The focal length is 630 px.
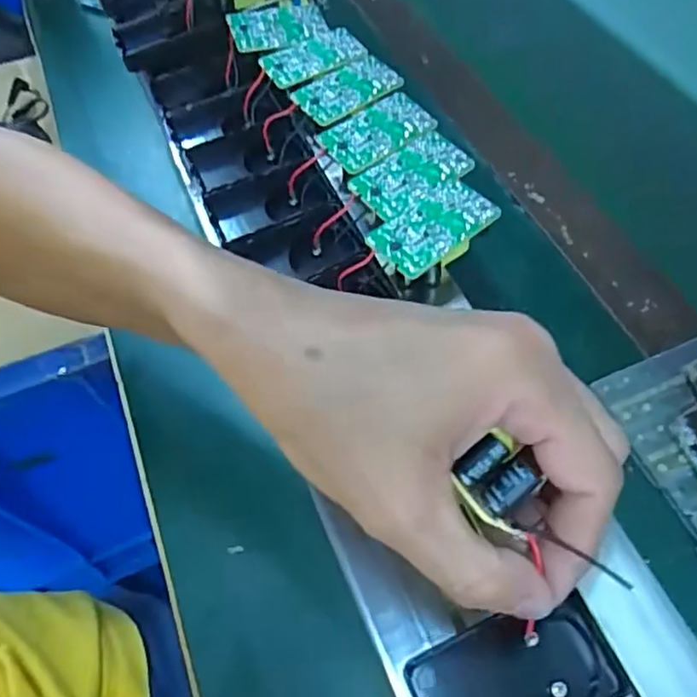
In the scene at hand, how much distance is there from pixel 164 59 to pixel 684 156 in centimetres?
41.2

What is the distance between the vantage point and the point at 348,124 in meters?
0.373

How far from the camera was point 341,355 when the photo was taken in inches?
7.52

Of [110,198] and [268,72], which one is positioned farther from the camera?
[268,72]

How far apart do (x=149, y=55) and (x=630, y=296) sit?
1.167 ft

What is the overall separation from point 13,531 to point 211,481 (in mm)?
306

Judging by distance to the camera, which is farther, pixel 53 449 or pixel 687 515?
pixel 53 449

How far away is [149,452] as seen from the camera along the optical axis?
0.403 meters

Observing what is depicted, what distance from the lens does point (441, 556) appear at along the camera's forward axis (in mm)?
188

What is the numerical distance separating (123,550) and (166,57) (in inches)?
19.51

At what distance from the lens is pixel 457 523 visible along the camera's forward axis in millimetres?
189

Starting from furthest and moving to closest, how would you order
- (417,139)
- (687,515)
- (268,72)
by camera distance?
(268,72)
(417,139)
(687,515)

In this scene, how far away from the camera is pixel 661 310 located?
38.1cm

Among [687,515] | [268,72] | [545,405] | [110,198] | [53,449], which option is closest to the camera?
[545,405]

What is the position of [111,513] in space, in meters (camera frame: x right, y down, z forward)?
(-0.228, 0.161, 0.633)

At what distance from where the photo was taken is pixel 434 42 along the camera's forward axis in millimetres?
566

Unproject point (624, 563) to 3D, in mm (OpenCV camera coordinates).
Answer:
(109, 85, 239)

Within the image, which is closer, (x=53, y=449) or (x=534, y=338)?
(x=534, y=338)

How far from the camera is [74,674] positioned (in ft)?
1.289

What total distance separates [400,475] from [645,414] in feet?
0.691

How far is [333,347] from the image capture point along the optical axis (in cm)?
19.2

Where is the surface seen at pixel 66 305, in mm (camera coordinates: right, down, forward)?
(-127, -19, 299)

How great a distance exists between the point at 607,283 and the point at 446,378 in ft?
0.858
